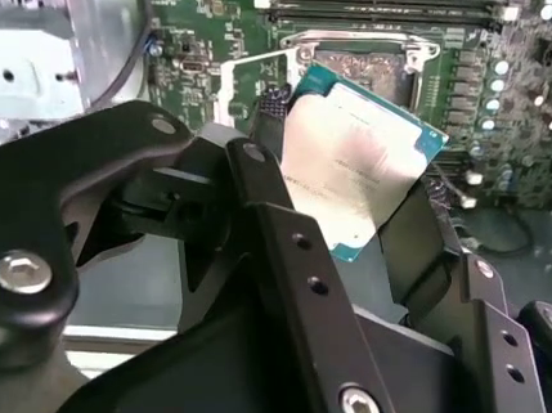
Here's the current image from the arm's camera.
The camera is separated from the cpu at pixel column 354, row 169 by 0.144 m.
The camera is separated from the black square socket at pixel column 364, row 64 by 0.331 m.
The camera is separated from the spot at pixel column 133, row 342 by 0.275 m.
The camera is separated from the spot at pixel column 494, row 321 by 0.094 m.
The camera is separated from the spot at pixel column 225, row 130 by 0.130 m.
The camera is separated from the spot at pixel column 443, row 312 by 0.108 m.
